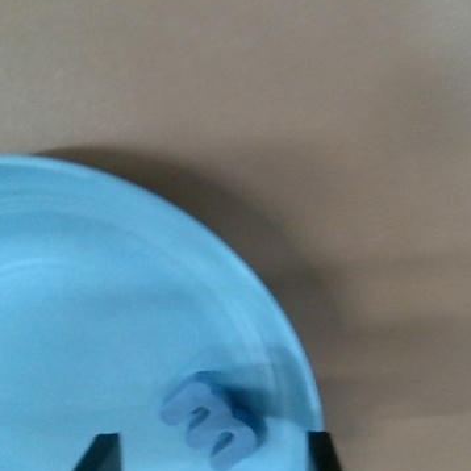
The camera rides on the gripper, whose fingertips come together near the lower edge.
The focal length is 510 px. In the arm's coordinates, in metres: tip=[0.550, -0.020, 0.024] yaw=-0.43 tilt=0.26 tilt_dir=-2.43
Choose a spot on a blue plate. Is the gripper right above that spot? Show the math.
Blue plate: pixel (19, 324)
Spot straight below the gripper: (225, 412)
Offset right in the picture ≈ -0.078 m
Offset up in the picture ≈ 0.031 m
Picture right, in the arm's axes = (cos(yaw), sin(yaw)) = (cos(-0.43), sin(-0.43)) = (0.909, -0.417)
Picture up, in the arm's axes = (-sin(yaw), cos(yaw)) = (0.417, 0.909)
Move = offset right · picture right + offset up · picture up = -0.078 · (0.909, -0.417) + 0.031 · (0.417, 0.909) = (-0.058, 0.061) m
Goal = tip + move = (0.550, -0.020) + (-0.058, 0.061) = (0.492, 0.041) m
Length of the move = √((-0.058)² + 0.061²) = 0.084 m
Lined up (within 0.02 m)? 0.084 ≥ 0.02, so no
